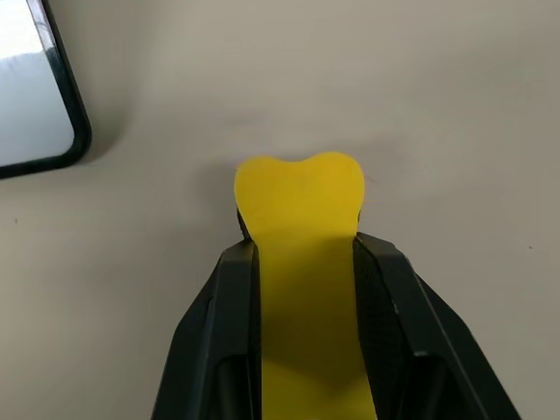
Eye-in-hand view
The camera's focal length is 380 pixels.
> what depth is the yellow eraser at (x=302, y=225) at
3.7 inches.
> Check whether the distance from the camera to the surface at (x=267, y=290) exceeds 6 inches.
No.
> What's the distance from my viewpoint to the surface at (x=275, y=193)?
3.7 inches.
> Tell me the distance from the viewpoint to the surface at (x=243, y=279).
2.8 inches.
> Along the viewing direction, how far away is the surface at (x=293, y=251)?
3.6 inches.
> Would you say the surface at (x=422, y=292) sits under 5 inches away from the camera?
Yes.
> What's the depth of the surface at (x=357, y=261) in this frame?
3.4 inches.
